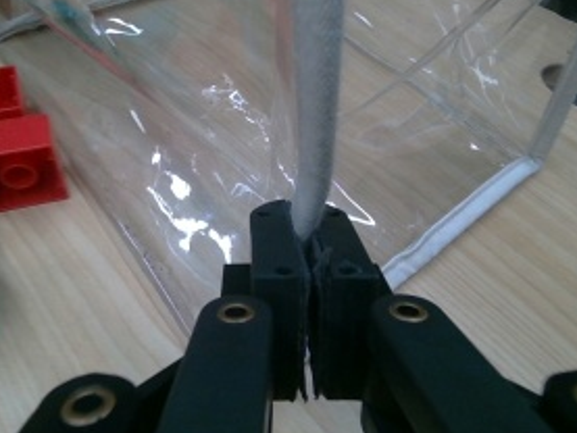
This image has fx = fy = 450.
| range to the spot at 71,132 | 211 mm |
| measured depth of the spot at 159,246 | 182 mm |
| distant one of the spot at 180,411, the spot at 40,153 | The spot at 40,153 |
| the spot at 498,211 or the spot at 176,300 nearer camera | The spot at 176,300 |
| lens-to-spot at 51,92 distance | 226 mm |
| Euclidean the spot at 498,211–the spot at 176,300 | 158 mm |
